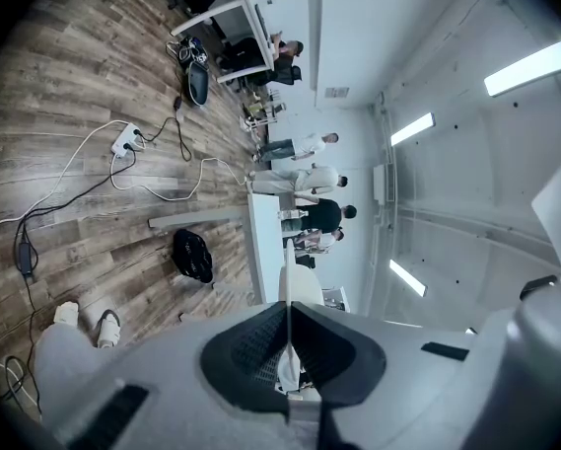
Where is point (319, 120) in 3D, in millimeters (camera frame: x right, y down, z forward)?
(1017, -2784, 3445)

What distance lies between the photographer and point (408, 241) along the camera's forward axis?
3.129 m

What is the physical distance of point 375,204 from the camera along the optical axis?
3684 mm

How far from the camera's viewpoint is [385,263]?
11.634 feet

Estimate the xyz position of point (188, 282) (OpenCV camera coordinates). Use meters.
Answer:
(-0.756, 0.466, 1.072)

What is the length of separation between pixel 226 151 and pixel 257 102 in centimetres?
175.5

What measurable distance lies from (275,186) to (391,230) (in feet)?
9.052

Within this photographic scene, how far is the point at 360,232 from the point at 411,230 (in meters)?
1.386

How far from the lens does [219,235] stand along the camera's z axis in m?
1.582

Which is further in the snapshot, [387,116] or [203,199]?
[387,116]

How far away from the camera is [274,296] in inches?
32.65

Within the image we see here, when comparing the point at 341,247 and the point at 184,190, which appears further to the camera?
the point at 341,247

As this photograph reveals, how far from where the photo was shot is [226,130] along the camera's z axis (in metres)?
1.740

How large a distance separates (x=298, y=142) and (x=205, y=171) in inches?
80.62

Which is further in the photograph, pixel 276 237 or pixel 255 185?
pixel 255 185

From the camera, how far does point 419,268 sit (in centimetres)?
269.0

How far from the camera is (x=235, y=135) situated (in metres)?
1.989
